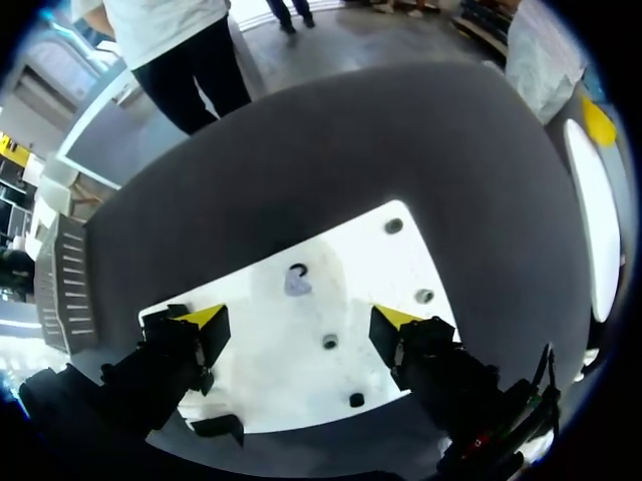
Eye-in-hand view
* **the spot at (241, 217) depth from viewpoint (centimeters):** 18.3
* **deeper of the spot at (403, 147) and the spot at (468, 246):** spot at (403, 147)
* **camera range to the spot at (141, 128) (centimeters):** 126.5
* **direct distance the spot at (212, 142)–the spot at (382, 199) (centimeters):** 19.2
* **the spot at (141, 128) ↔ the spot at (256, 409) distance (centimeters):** 211.5
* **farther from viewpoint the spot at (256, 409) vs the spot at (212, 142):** spot at (212, 142)
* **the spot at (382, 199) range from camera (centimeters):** 16.9
